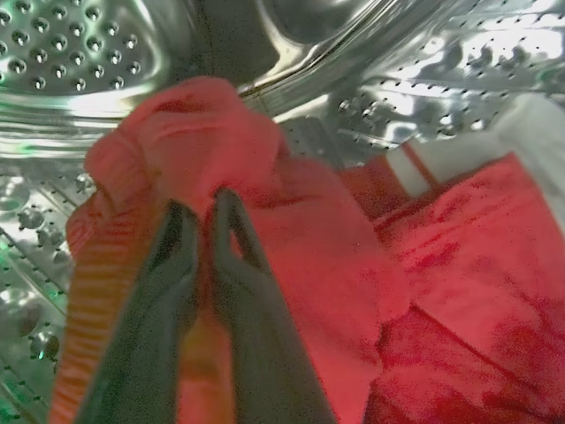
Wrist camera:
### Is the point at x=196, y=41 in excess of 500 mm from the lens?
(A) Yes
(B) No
B

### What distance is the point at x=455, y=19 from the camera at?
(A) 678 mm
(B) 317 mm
B

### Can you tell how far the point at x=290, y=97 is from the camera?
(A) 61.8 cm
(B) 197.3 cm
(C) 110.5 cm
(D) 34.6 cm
D

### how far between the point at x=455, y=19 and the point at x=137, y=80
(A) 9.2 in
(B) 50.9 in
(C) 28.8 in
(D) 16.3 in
A

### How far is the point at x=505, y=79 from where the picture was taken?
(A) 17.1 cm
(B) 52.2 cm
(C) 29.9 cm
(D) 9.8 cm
C

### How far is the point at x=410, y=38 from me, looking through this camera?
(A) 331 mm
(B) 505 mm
A

